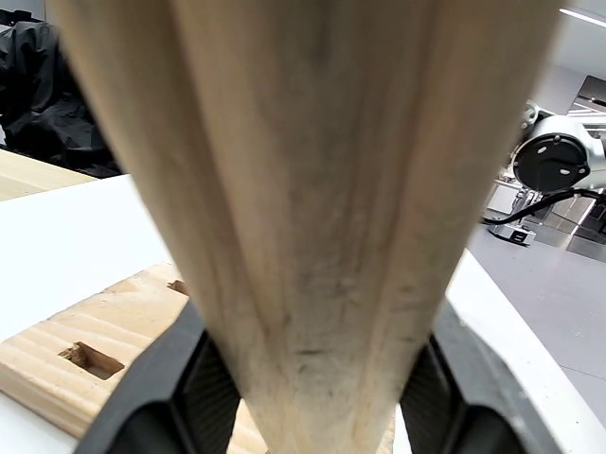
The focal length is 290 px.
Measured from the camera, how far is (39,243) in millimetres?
292

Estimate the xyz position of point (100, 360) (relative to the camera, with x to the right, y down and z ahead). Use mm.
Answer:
(-133, 69, 180)

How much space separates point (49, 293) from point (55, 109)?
2.366 ft

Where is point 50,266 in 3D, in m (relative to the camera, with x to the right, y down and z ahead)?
(-0.247, 0.015, 0.270)

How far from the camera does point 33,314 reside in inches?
8.66

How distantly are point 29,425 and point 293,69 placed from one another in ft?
0.761

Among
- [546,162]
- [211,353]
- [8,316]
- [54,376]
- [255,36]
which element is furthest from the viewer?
[546,162]

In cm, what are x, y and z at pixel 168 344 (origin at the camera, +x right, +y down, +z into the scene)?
(-3.0, 2.0, 6.0)

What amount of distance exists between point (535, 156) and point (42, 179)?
2.230 feet

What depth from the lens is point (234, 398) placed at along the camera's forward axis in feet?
0.239

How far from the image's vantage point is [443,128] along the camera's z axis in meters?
0.036

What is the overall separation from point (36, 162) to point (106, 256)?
0.395 metres

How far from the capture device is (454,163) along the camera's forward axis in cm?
3.8

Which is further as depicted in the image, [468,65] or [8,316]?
[8,316]

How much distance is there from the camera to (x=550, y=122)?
0.933 ft

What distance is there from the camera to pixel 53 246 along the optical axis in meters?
0.295

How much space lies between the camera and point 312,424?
2.94 inches

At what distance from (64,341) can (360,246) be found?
219 millimetres

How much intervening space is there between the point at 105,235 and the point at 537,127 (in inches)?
18.91

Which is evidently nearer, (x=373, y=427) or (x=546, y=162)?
(x=373, y=427)

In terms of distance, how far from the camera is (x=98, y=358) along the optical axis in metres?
0.180

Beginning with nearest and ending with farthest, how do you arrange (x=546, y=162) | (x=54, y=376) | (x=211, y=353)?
(x=211, y=353), (x=54, y=376), (x=546, y=162)
